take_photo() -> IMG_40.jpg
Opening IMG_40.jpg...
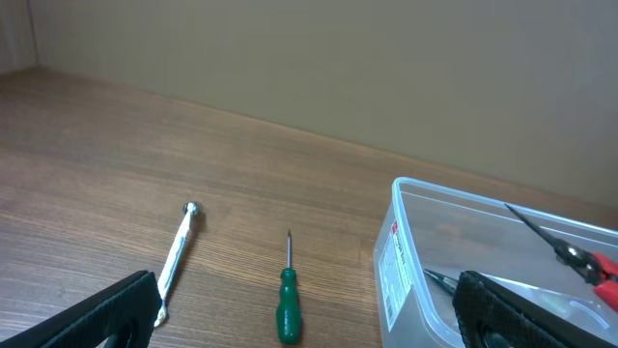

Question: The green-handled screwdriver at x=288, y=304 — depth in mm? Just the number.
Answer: 266

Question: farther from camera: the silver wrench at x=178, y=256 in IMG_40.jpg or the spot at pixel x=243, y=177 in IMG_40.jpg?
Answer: spot at pixel x=243, y=177 in IMG_40.jpg

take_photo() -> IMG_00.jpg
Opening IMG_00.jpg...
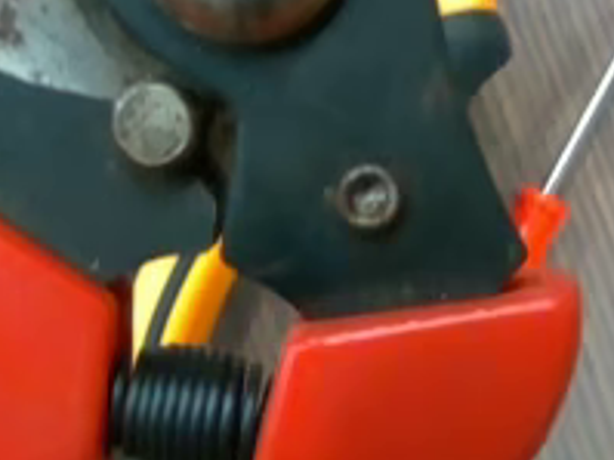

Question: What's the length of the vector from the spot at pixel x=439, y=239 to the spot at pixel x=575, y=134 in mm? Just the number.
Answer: 123

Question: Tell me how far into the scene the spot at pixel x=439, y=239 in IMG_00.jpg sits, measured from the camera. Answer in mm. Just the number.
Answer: 68

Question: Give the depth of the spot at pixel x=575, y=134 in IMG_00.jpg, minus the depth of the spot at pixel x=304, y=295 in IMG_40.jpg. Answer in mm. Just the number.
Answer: -113

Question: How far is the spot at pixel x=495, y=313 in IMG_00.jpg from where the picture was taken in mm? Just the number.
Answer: 67

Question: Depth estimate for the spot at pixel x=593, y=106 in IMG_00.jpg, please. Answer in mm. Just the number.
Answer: 182

